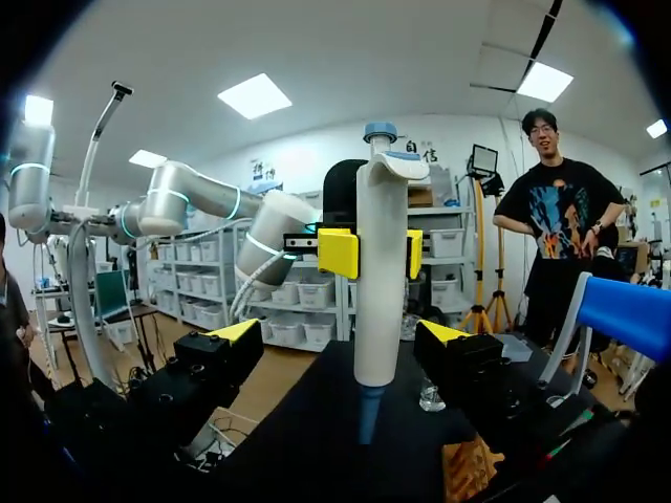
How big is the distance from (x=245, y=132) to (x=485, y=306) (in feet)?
11.698

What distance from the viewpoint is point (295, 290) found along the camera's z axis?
1.997 meters

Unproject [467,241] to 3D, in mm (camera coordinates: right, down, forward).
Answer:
(1149, -29, 1769)

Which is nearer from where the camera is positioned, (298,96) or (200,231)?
(298,96)

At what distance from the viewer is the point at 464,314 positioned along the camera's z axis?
172.8 cm

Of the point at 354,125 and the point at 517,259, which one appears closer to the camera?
the point at 517,259

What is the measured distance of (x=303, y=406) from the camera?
0.361 m

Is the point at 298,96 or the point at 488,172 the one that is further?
the point at 298,96

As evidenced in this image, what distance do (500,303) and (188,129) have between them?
398.0cm

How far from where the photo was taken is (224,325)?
2.300 m

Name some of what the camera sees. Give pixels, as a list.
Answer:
- pipette [380,284]

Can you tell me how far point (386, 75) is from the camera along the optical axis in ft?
5.163

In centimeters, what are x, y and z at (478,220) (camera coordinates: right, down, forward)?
(109.2, -19.1, 149.3)

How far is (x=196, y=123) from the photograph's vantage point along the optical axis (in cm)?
199.5

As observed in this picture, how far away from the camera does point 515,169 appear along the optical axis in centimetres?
188.5

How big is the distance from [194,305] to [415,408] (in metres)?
3.018

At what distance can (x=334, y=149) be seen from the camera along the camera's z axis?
247.2cm

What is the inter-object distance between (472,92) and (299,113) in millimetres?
1955
